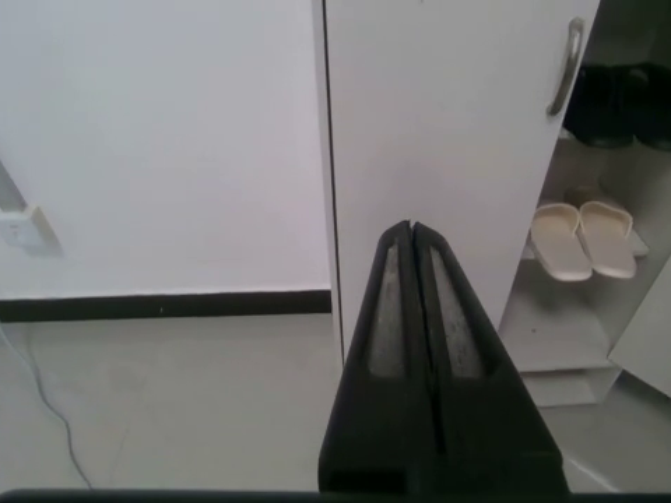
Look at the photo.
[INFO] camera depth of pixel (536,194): 547 mm
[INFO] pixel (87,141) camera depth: 823 mm
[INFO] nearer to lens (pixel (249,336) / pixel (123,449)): pixel (123,449)
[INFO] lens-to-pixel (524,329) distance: 876 mm
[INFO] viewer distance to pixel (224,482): 843 mm
